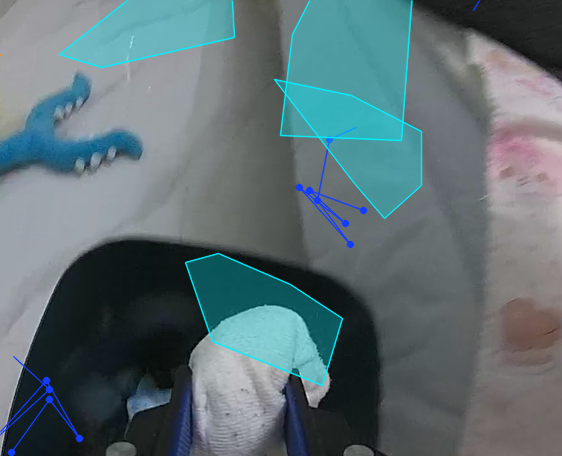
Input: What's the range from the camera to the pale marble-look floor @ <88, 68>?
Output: Approximately 78.6 cm.
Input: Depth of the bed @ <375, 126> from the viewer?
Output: That's 28.9 cm.
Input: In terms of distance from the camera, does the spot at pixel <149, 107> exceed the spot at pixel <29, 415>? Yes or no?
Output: yes
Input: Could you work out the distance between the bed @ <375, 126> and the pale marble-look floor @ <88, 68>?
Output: Estimated: 77.3 cm.
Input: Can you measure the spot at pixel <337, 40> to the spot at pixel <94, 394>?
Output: They're about 44.3 cm apart.
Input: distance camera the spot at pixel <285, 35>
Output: That's 60.8 cm.
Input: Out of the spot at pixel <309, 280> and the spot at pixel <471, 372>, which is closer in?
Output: Closer: the spot at pixel <471, 372>
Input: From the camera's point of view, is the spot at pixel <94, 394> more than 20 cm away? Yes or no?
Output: yes
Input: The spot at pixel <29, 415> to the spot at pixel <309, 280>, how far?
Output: About 21.2 cm.
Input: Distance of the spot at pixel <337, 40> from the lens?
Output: The camera is 39.5 cm from the spot at pixel <337, 40>.
